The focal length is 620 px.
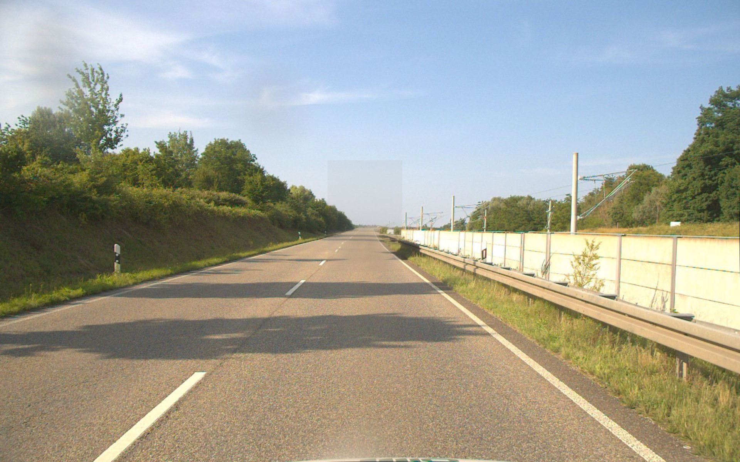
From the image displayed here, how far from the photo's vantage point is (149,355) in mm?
7422

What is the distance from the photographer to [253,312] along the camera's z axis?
37.2 feet

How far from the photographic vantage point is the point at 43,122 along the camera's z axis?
7927cm

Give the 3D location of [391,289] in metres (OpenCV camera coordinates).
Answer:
(0.39, 1.53, 16.05)

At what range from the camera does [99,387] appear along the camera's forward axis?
19.3ft

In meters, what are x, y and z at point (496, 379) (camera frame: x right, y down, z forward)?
(1.25, 1.51, 6.46)

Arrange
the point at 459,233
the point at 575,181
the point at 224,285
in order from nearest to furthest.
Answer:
the point at 224,285, the point at 575,181, the point at 459,233

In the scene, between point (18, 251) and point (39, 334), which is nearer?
point (39, 334)

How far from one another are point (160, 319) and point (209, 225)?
3449cm

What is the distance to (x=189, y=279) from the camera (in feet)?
59.8

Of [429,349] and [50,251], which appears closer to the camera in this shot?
[429,349]

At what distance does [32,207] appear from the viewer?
19559 millimetres

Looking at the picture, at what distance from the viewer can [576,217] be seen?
3539 centimetres

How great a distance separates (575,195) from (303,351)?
30395 mm

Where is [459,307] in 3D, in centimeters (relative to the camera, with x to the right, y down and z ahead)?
(166, 152, 1231)

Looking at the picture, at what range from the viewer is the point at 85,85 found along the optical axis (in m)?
25.5

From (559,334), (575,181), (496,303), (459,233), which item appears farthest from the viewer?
(459,233)

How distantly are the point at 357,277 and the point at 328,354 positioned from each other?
12.2m

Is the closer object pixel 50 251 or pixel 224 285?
pixel 224 285

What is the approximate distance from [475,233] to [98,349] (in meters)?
58.6

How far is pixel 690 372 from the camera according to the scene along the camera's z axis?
6.59 m

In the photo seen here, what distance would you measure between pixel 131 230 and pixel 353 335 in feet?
70.9

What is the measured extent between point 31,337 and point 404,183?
23.1 meters
